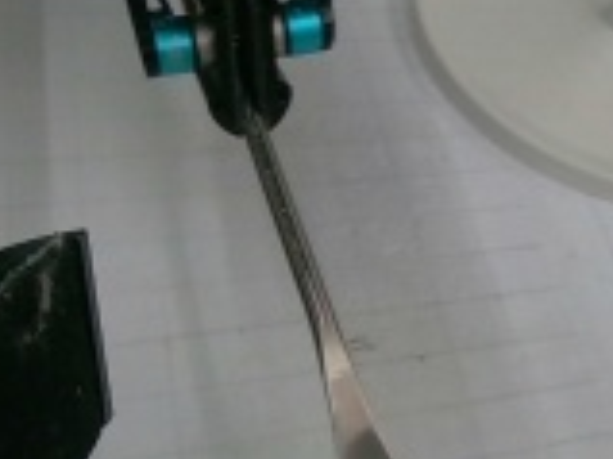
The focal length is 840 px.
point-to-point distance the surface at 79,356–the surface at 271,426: 0.187 m.
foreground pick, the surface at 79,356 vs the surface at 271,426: The surface at 79,356.
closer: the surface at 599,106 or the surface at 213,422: The surface at 213,422.
